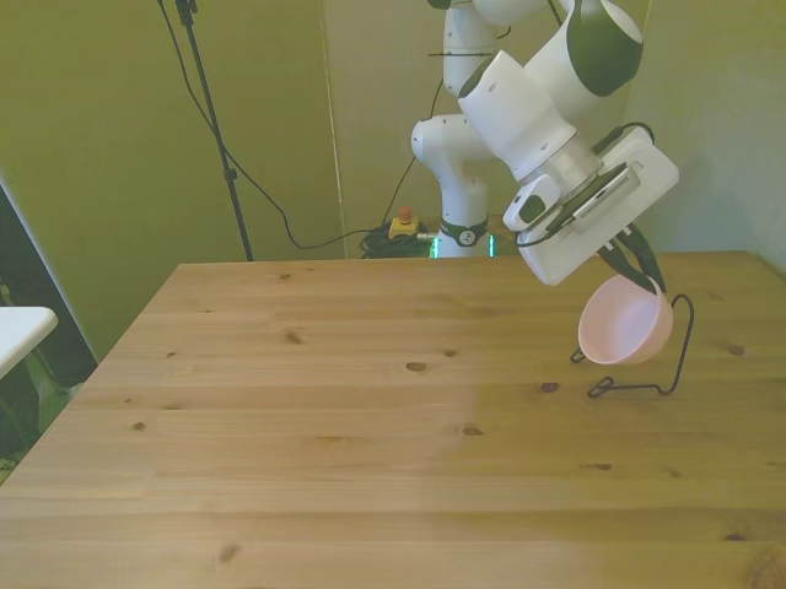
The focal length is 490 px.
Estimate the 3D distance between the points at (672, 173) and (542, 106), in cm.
17.3
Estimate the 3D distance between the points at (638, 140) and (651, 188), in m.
0.057
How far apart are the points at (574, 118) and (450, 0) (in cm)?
40.6
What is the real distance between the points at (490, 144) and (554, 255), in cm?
15.2
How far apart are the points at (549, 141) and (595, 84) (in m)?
0.089
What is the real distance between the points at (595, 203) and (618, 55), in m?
0.157
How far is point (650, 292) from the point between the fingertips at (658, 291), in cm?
1.8
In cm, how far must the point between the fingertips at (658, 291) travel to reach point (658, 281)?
1.9
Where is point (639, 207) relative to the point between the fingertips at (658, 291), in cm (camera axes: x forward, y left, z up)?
-3.4, 4.1, 9.7
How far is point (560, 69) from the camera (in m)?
0.553
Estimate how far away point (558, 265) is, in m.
0.581
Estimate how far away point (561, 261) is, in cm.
58.0
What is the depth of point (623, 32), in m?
0.516
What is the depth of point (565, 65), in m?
0.548
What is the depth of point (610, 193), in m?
0.566
